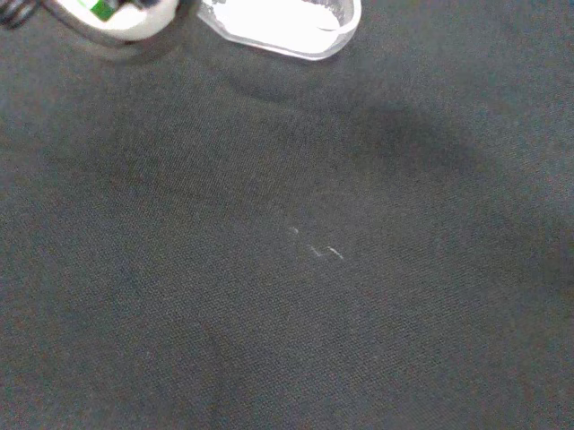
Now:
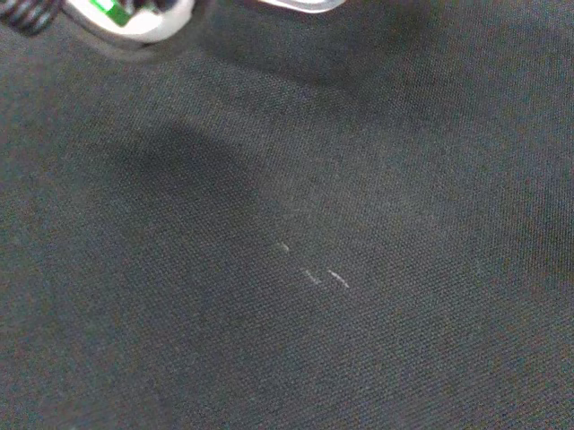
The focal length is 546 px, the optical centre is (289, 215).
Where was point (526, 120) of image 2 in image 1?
[477, 138]
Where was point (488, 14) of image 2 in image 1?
[448, 59]
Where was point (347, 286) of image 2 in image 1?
[341, 257]
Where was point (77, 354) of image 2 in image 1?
[148, 303]
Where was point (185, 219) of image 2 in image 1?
[221, 210]
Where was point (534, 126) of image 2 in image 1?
[482, 142]
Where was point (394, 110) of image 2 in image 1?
[376, 131]
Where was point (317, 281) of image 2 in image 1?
[319, 254]
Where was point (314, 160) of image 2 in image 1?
[316, 168]
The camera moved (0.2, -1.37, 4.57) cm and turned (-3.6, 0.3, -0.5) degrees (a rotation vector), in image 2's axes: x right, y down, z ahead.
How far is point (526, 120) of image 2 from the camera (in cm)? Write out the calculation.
Match in image 1: (477, 138)
Lens distortion: small
Without the rotation = (477, 138) rotated by (3.6, -0.3, 0.5) degrees = (477, 104)
Shift in x = 477 - 526 = -49 px
Pixels from centre = 477 - 289 = 188 px
Depth = (focal length · move right - pixels from centre · move ahead) / shift = (546 · 0.2 - 188 · 4.57) / (-49) = (109.2 - 859.16) / (-49) = -749.96 / (-49) = 15.3 cm
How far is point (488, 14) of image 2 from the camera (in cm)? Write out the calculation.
Match in image 1: (448, 59)
Lens distortion: small
Without the rotation = (448, 59) rotated by (3.6, -0.3, 0.5) degrees = (450, 23)
Shift in x = 450 - 488 = -38 px
Pixels from centre = 450 - 289 = 161 px
Depth = (focal length · move right - pixels from centre · move ahead) / shift = (546 · 0.2 - 161 · 4.57) / (-38) = (109.2 - 735.77) / (-38) = -626.57 / (-38) = 16.5 cm
